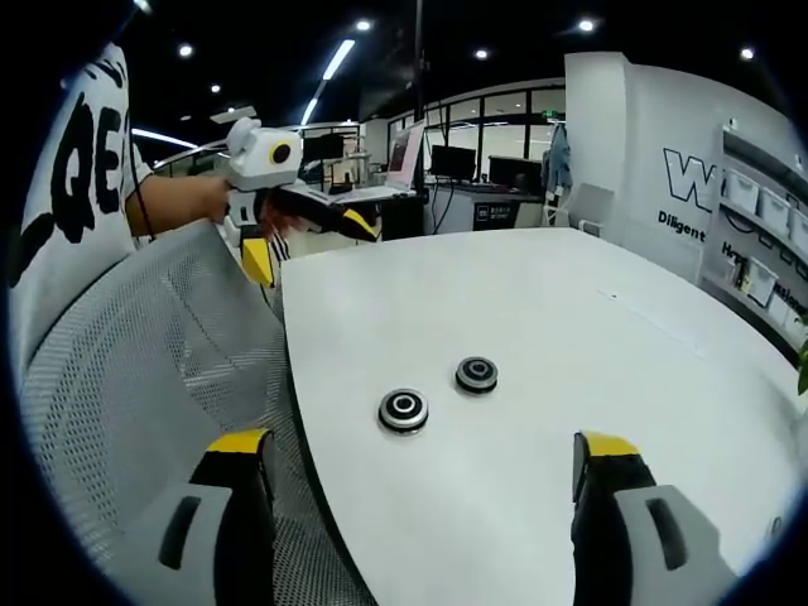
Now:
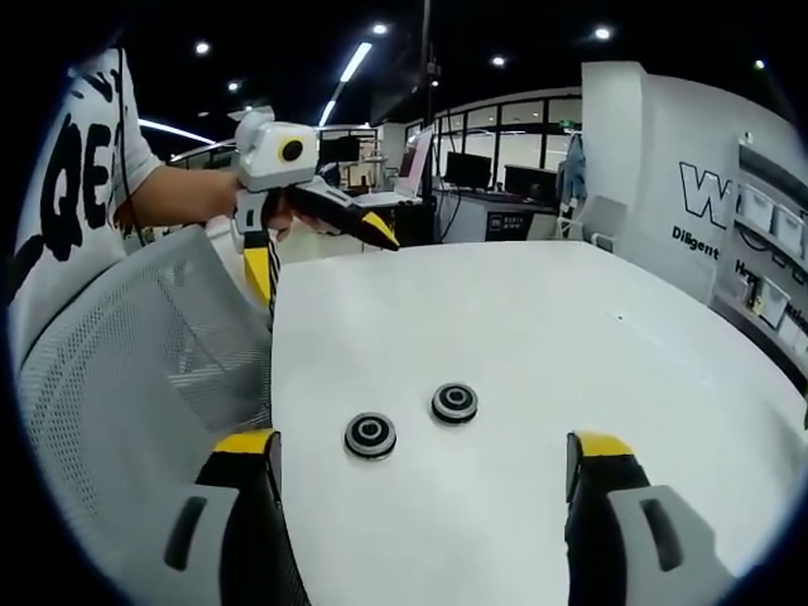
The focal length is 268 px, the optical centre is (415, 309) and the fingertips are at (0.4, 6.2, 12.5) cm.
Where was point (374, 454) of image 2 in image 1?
[408, 427]
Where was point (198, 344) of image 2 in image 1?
[212, 340]
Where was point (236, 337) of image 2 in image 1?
[247, 332]
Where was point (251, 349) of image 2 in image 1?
[262, 347]
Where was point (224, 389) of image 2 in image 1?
[239, 385]
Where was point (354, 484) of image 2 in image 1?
[390, 459]
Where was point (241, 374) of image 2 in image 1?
[256, 368]
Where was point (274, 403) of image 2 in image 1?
[295, 391]
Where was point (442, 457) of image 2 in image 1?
[468, 428]
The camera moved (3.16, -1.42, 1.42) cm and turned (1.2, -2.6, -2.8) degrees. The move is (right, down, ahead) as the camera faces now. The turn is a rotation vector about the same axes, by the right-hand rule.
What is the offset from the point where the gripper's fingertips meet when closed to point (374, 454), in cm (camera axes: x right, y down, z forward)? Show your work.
Same point in image 1: (408, 427)
Lens distortion: too large to triangulate
Estimated depth: about 18.9 cm
Right of the camera: about -3.3 cm
Down from the camera: about 11.5 cm
From the fingertips = (right, down, depth) - fingertips = (-3.3, 11.5, 18.9) - (0.4, 6.2, 12.5) = (-3.7, 5.3, 6.4) cm
Between the fingers? no
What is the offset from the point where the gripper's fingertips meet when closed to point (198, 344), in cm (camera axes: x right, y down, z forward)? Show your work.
Same point in image 1: (212, 340)
Lens distortion: too large to triangulate
Estimated depth: about 19.7 cm
Right of the camera: about -21.3 cm
Down from the camera: about 3.4 cm
From the fingertips = (right, down, depth) - fingertips = (-21.3, 3.4, 19.7) - (0.4, 6.2, 12.5) = (-21.7, -2.8, 7.2) cm
Between the fingers? no
